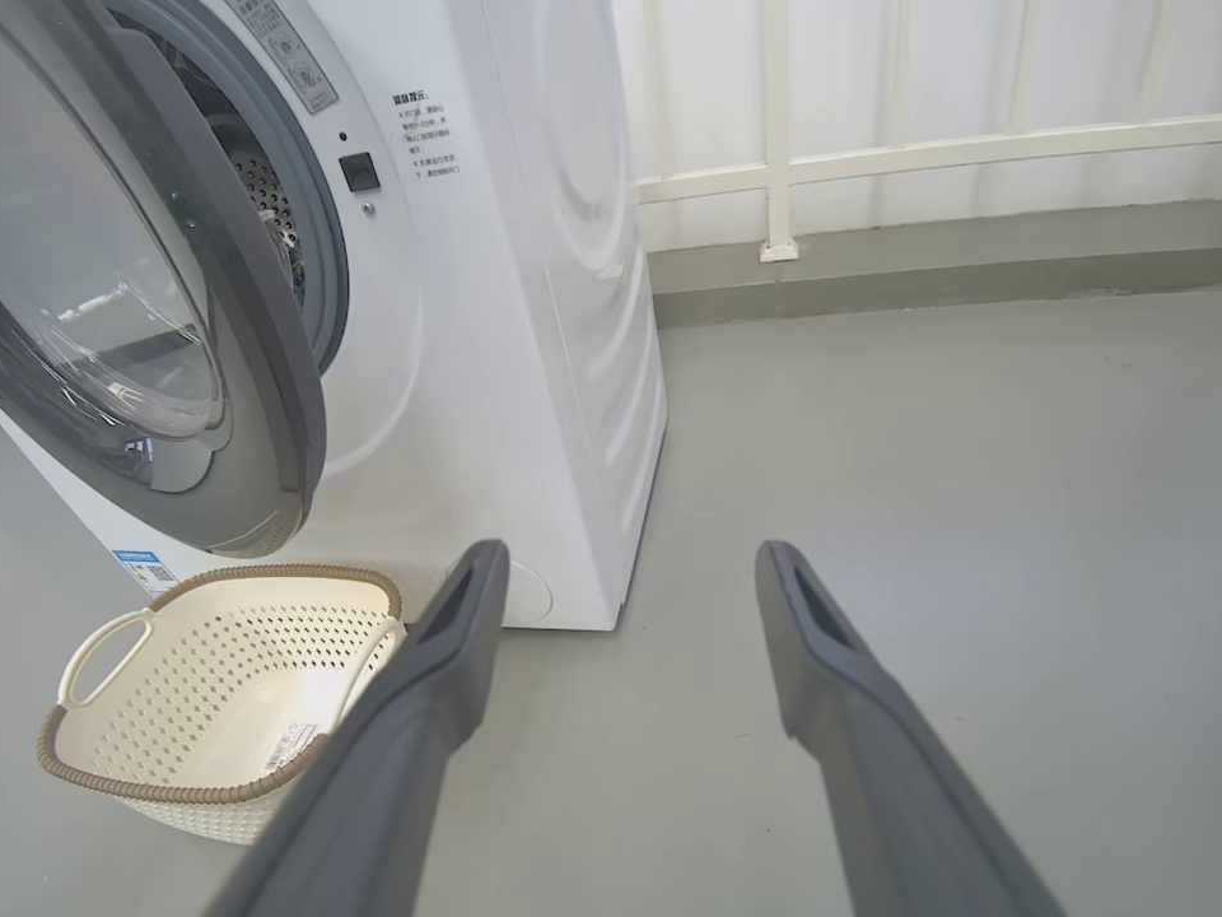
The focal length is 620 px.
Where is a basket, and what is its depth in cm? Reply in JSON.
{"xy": [190, 736], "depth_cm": 59.8}
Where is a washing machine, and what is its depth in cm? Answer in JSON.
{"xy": [241, 220], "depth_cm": 27.8}
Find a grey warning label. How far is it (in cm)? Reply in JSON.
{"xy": [298, 71], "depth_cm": 36.1}
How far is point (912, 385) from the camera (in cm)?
87.1
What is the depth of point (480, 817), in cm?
49.1
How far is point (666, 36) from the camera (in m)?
0.96
